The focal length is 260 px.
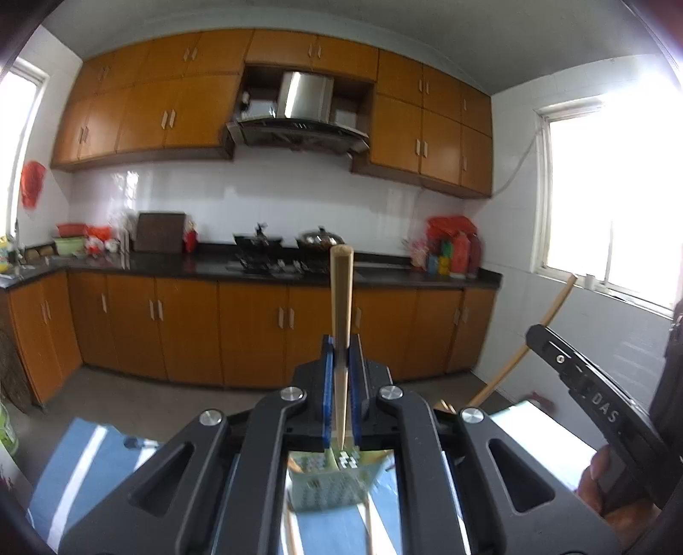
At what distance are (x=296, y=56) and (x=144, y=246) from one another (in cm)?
172.5

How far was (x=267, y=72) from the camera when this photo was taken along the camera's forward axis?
1.336 metres

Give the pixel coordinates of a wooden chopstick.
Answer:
(340,290)

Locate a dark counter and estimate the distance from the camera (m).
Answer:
(179, 263), 1.373 m

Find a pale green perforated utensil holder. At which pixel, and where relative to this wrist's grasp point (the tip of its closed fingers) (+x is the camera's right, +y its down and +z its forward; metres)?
(326, 486), offset (-0.020, 0.253, 0.148)

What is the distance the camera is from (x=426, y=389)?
171.1cm

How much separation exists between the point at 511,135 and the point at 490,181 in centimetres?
46.5

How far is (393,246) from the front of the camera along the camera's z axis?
6.929 feet

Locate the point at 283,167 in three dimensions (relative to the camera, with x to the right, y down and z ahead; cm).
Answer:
(-41.9, -81.8, 177.5)

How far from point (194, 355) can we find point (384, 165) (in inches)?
66.13

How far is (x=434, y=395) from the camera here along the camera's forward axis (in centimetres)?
163.8

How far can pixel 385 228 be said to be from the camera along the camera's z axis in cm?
206.4

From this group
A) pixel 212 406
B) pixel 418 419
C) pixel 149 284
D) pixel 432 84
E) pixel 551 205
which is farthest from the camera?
pixel 432 84

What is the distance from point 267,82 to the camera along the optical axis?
4.871ft

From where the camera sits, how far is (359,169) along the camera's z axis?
1772 mm

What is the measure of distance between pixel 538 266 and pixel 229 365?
7.072 feet

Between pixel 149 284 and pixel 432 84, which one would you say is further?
pixel 432 84

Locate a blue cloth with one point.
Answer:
(73, 465)

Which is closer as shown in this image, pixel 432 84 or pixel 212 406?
pixel 212 406

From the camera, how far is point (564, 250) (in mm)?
1316

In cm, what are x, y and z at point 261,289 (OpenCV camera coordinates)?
(-42.2, 5.7, 134.7)
